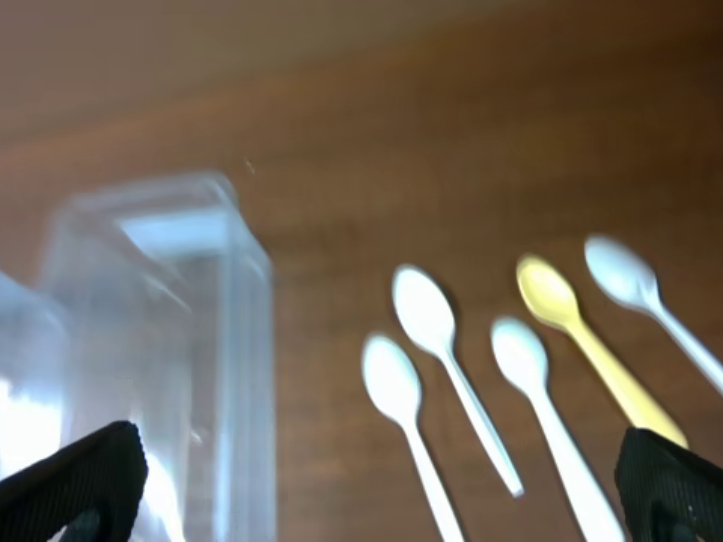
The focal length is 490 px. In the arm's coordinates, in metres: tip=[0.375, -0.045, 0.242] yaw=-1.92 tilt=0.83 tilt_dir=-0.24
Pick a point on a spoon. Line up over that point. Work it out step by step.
Spoon: at (622, 276)
Spot straight below the gripper: (425, 466)
Gap right in the image ≈ 0.148 m
Gap up in the image ≈ 0.132 m
Image right, in the arm's axes = (cos(yaw), sin(yaw)) = (cos(-1.92), sin(-1.92)) = (-0.342, -0.940)
Image up, in the arm's axes = (-sin(yaw), cos(yaw)) = (0.940, -0.342)
Move = gap right * image right + gap up * image up = 0.148 * (-0.342, -0.940) + 0.132 * (0.940, -0.342) = (0.073, -0.184) m
New position = tip + move = (0.375, -0.045) + (0.073, -0.184) = (0.448, -0.229) m
Distance to move = sqrt(0.073^2 + (-0.184)^2) = 0.198 m
Lined up before moving (within 0.02 m)? 0.198 >= 0.02, so no
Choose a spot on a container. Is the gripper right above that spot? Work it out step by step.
Container: at (154, 277)
Spot straight below the gripper: (425, 466)
Gap right in the image ≈ -0.225 m
Gap up in the image ≈ 0.146 m
Image right, in the arm's axes = (cos(yaw), sin(yaw)) = (cos(-1.92), sin(-1.92)) = (-0.342, -0.940)
Image up, in the arm's axes = (-sin(yaw), cos(yaw)) = (0.940, -0.342)
Move = gap right * image right + gap up * image up = -0.225 * (-0.342, -0.940) + 0.146 * (0.940, -0.342) = (0.214, 0.162) m
New position = tip + move = (0.375, -0.045) + (0.214, 0.162) = (0.589, 0.117) m
Distance to move = sqrt(0.214^2 + 0.162^2) = 0.268 m
Lined up (within 0.02 m)? 0.268 >= 0.02, so no
